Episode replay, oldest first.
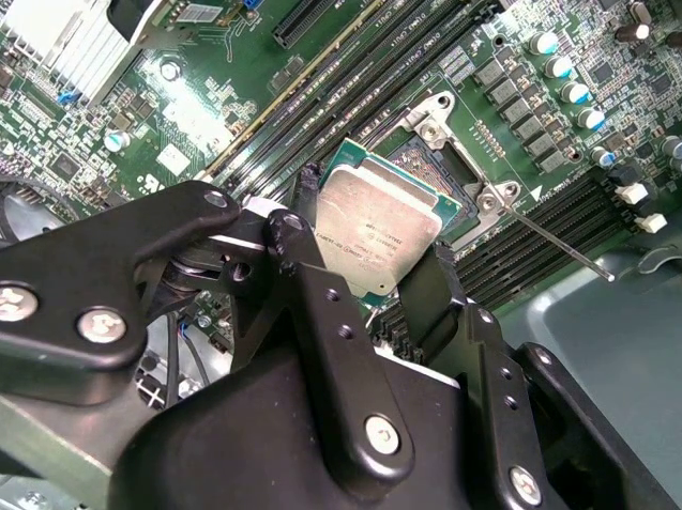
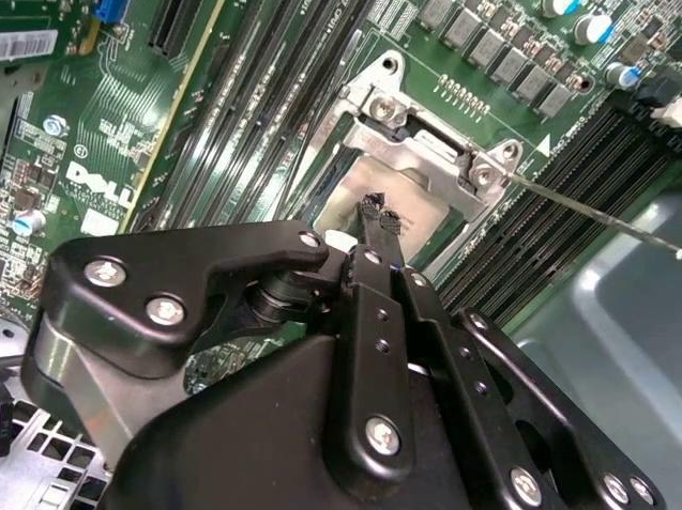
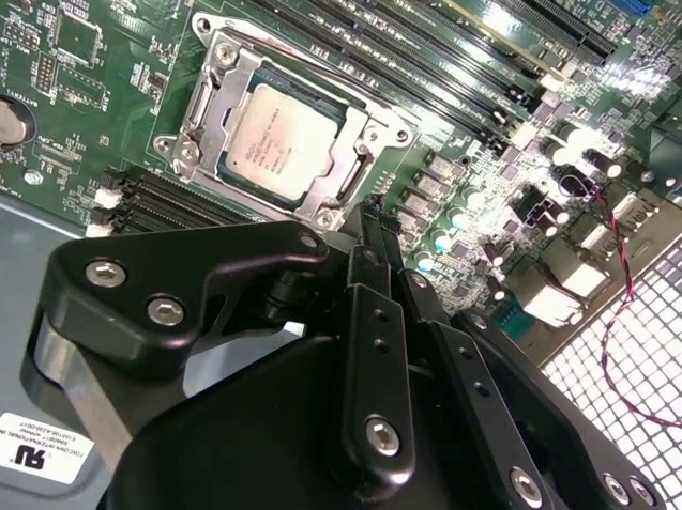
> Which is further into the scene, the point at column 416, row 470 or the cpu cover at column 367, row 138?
cpu cover at column 367, row 138
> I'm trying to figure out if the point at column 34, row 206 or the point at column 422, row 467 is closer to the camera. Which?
point at column 422, row 467
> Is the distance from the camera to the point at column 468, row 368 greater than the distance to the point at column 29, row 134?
No
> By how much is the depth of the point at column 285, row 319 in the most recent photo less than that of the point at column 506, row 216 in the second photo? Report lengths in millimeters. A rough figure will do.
64
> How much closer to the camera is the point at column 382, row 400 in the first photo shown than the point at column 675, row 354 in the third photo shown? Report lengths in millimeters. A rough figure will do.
90
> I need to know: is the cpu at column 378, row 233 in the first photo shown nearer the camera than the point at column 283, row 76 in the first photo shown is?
Yes
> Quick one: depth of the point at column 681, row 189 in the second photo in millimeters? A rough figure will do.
167
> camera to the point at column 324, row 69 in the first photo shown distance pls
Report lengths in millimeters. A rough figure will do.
185
